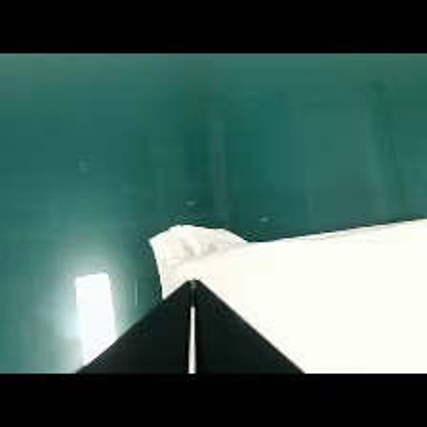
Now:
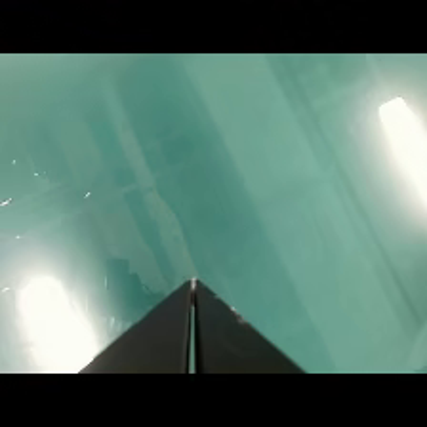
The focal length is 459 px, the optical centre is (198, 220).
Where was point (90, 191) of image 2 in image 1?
[269, 218]
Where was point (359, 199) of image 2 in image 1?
out of view
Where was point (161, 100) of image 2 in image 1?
[354, 156]
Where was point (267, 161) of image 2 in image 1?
out of view
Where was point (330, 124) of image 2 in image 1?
out of view
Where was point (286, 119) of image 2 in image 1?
out of view
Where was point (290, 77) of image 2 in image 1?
out of view
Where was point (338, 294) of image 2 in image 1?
out of view
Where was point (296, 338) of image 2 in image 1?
out of view
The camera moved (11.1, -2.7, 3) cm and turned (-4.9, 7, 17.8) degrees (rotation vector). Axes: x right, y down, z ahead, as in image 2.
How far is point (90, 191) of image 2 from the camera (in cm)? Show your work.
Same point in image 1: (269, 218)
Lens distortion: small
With the camera's turn undone = (269, 218) rotated by (4.9, -7, -17.8) degrees = (203, 167)
Disparity in x = 203 − 90 = 113 px
Pixels from centre = 203 − 198 = 5 px
Depth = (focal length × move right − pixels from centre × move ahead) ÷ disparity = (459 × 11.1 − 5 × 3) ÷ 113 = (5094.9 − 15) ÷ 113 = 5079.9 ÷ 113 = 45.0 cm
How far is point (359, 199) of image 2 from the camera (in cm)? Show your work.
Same point in image 1: out of view, so can't triangulate
Depth by eye ≈ 48.8 cm
